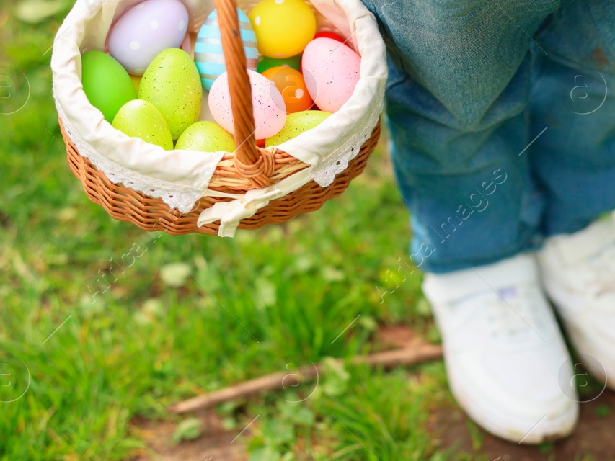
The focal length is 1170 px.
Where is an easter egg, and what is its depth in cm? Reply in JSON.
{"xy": [173, 88], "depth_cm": 79.0}
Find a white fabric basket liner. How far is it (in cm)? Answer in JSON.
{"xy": [200, 166], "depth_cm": 69.2}
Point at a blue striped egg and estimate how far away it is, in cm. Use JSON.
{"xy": [213, 47], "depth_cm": 81.3}
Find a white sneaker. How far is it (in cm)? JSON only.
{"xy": [505, 351], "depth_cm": 94.4}
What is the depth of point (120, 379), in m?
0.97
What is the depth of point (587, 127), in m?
0.87
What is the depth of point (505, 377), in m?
0.94
